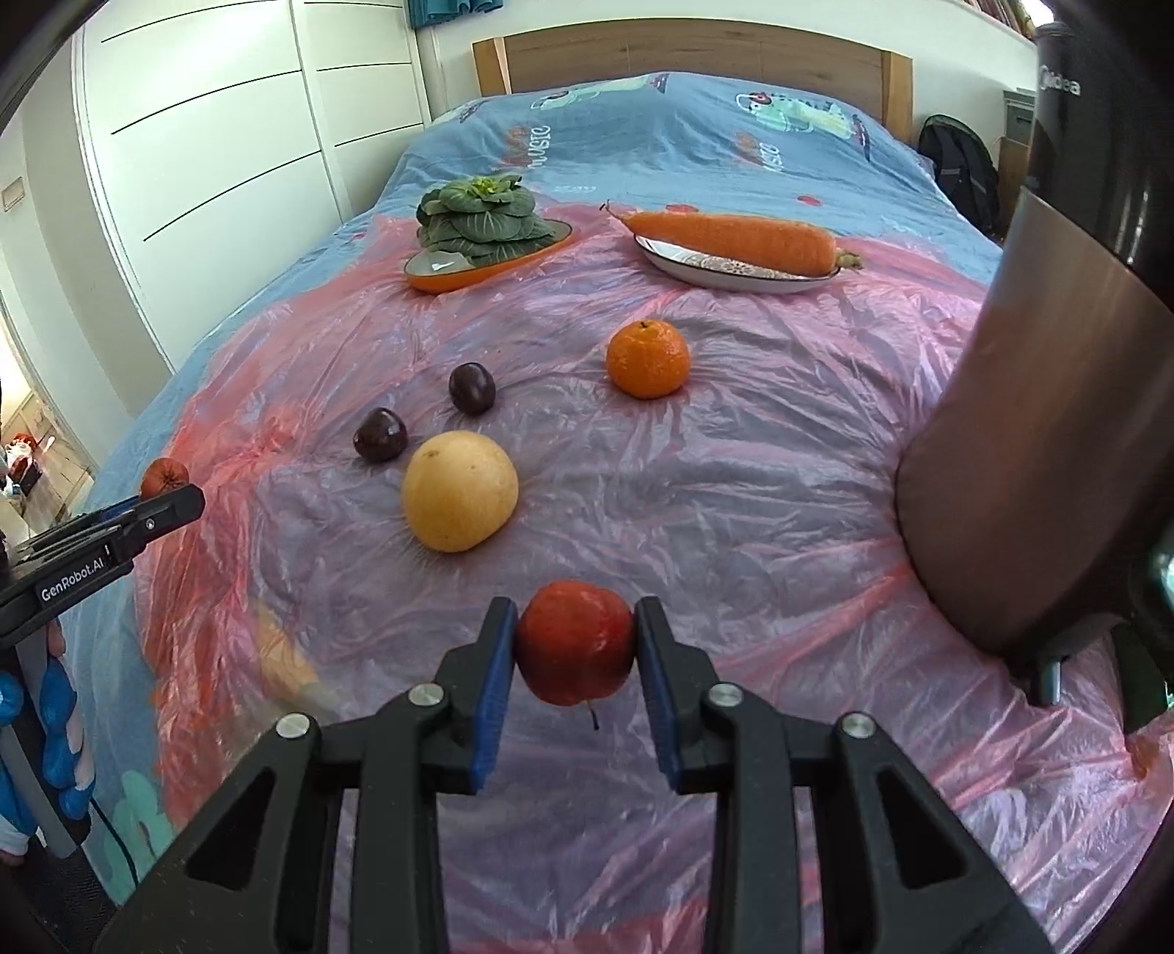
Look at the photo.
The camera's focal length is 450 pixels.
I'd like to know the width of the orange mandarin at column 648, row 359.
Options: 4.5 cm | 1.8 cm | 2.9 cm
4.5 cm
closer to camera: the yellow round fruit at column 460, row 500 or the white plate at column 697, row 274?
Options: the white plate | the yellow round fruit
the yellow round fruit
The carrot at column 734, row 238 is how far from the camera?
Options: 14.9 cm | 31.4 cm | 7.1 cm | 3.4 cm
31.4 cm
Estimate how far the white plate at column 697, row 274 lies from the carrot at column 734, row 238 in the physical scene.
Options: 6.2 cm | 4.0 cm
6.2 cm
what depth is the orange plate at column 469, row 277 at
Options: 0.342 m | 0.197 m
0.342 m
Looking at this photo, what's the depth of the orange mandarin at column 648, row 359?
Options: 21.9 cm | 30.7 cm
21.9 cm
